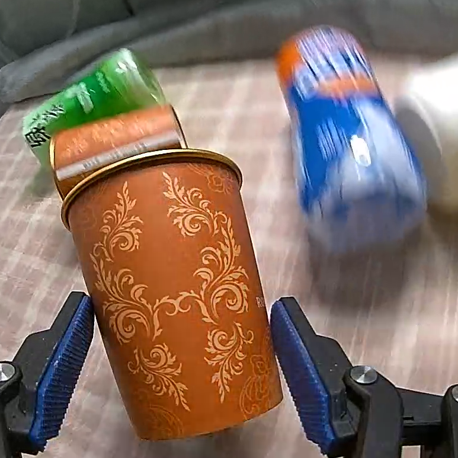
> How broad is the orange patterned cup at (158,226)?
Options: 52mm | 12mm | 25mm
52mm
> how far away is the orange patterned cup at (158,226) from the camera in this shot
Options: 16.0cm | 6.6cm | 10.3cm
10.3cm
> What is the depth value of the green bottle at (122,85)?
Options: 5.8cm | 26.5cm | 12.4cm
26.5cm
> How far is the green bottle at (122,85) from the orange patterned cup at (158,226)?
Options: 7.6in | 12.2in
7.6in
